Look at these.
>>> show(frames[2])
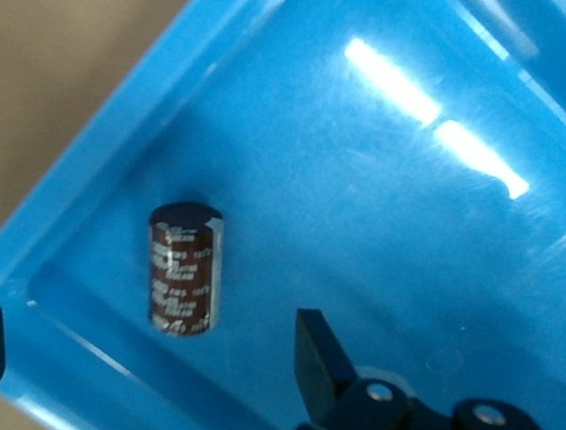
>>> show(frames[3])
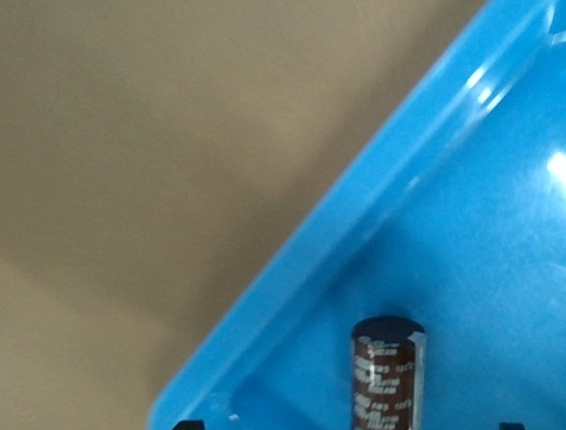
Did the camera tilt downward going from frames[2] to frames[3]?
no

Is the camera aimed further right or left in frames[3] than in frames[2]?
left

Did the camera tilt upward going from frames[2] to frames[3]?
yes

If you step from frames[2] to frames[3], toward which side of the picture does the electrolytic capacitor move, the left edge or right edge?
right edge

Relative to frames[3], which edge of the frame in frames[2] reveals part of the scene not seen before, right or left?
right

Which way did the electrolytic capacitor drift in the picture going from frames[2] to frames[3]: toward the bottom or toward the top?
toward the bottom

